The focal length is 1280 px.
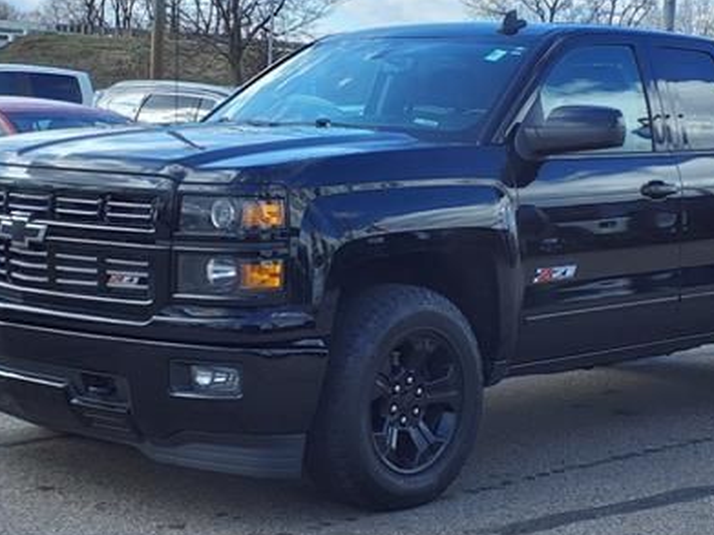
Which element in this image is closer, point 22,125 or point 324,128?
point 324,128

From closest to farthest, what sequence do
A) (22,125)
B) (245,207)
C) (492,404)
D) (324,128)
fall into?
1. (245,207)
2. (324,128)
3. (492,404)
4. (22,125)

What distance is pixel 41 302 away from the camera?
480 cm

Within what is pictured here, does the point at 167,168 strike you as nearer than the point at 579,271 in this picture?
Yes

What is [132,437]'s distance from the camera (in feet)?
15.4

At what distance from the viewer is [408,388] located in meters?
5.03

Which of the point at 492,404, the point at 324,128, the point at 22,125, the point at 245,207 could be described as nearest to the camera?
the point at 245,207

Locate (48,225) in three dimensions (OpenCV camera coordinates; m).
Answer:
(-1.13, -0.16, 4.77)

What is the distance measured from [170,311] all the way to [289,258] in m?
0.45

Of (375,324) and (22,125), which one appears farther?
(22,125)

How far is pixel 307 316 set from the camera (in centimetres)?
458

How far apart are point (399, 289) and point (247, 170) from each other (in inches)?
32.7

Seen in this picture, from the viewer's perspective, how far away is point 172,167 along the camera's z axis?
4.59 m

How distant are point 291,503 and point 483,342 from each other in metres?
1.04

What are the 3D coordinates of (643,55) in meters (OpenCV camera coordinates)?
(1.40, -1.03, 6.19)

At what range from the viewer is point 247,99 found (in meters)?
6.38

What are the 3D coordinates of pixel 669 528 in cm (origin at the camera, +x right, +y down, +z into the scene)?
(120, 100, 492)

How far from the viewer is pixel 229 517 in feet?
16.2

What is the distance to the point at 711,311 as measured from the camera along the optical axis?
635cm

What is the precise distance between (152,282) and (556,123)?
6.06ft

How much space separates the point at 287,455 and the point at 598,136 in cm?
190

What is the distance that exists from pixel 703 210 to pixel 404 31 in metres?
1.70

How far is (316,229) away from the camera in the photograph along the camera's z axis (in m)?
4.58
